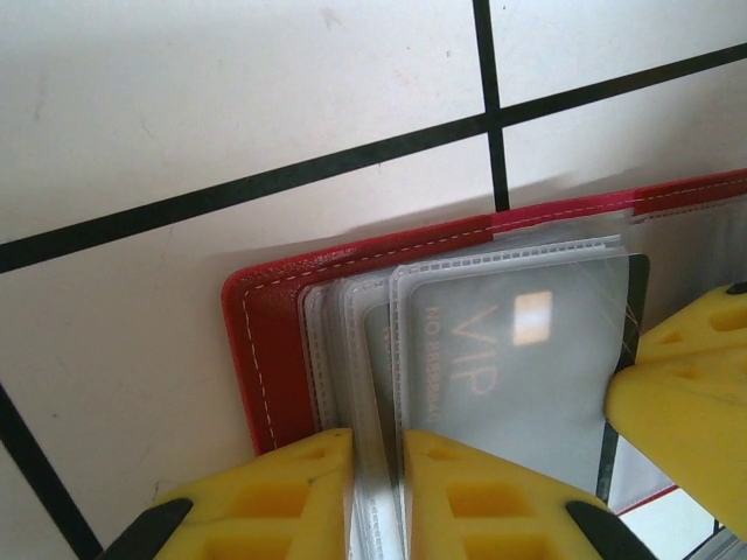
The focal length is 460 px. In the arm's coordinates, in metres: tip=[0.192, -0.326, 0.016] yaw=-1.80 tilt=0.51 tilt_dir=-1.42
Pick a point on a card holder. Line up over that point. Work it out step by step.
Card holder: at (266, 350)
Going straight down, the gripper lands at: (378, 450)
Gap right in the picture ≈ -0.020 m
Gap up in the picture ≈ 0.023 m
Picture right, in the arm's axes = (cos(yaw), sin(yaw)) = (cos(-1.80), sin(-1.80)) = (-0.227, -0.974)
Picture up, in the arm's axes = (-sin(yaw), cos(yaw)) = (0.974, -0.227)
Move = gap right * picture right + gap up * picture up = -0.020 * (-0.227, -0.974) + 0.023 * (0.974, -0.227) = (0.027, 0.014) m
Goal = tip + move = (0.192, -0.326) + (0.027, 0.014) = (0.219, -0.312) m
Length of the move = sqrt(0.027^2 + 0.014^2) = 0.030 m
Already lined up (within 0.02 m)? 0.030 >= 0.02, so no
